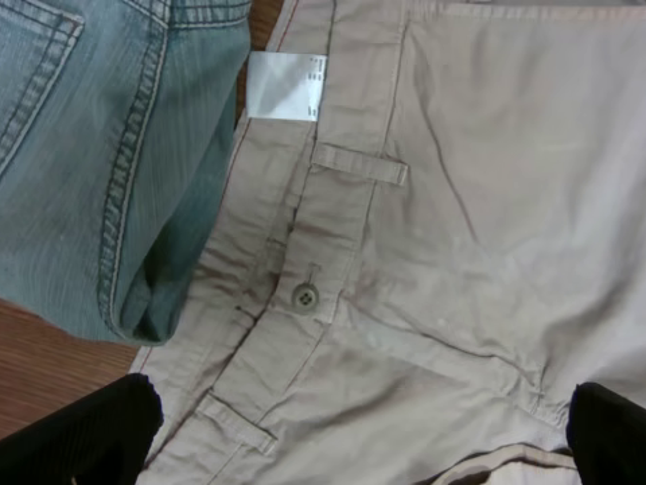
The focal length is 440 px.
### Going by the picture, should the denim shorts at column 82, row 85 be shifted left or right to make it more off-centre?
left

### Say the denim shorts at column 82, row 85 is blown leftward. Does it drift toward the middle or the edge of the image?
the edge

